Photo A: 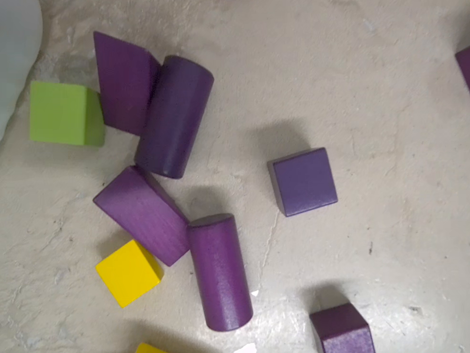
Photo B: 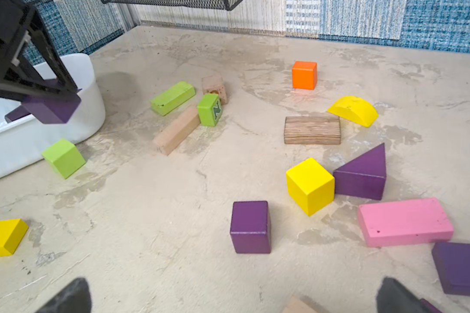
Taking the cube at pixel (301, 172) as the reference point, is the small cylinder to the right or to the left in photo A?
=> left
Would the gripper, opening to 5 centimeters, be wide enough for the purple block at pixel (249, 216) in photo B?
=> yes
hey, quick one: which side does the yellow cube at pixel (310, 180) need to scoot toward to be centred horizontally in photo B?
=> left
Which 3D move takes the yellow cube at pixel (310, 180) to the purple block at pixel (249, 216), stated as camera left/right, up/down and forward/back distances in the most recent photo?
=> 5.3 centimeters left, 2.5 centimeters down, 1.5 centimeters back
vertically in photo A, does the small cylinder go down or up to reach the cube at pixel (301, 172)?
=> down
